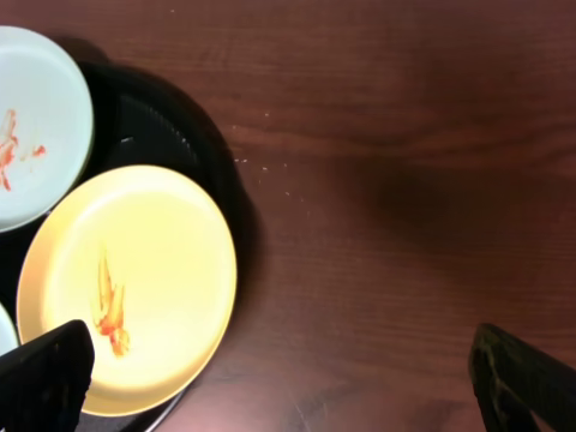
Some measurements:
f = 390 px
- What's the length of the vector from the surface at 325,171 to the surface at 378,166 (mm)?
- ~44 millimeters.
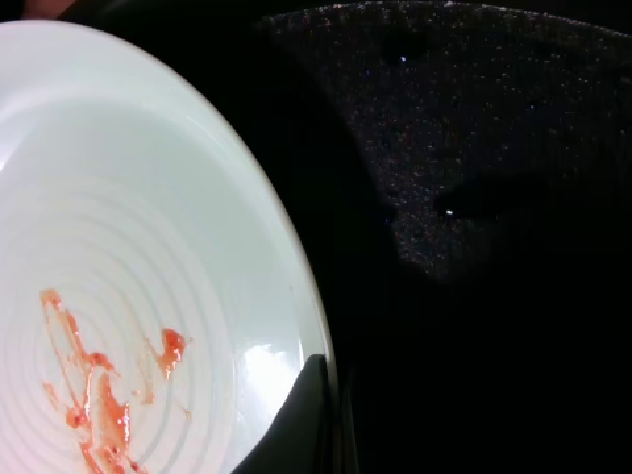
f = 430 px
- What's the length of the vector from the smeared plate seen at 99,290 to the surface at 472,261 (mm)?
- ~97 millimeters.
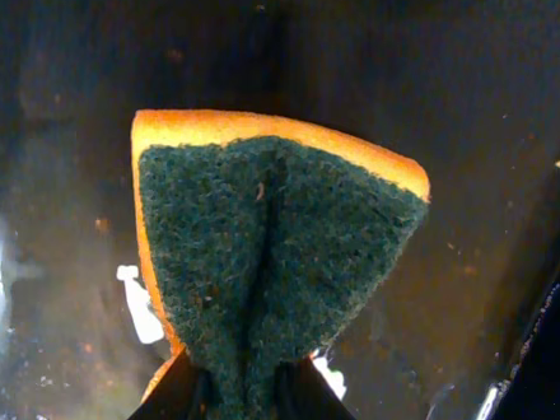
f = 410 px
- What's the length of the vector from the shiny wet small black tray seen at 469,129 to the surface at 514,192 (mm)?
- ~22 millimeters.
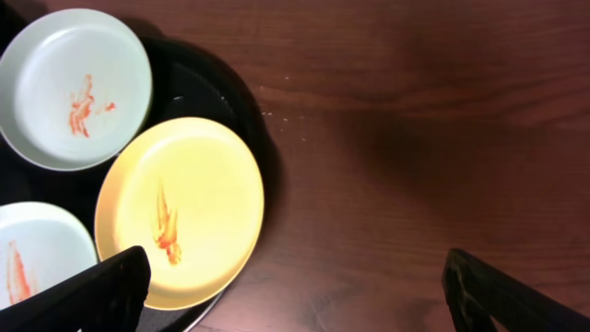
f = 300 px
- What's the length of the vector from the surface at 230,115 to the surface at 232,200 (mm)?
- ~97 millimeters.
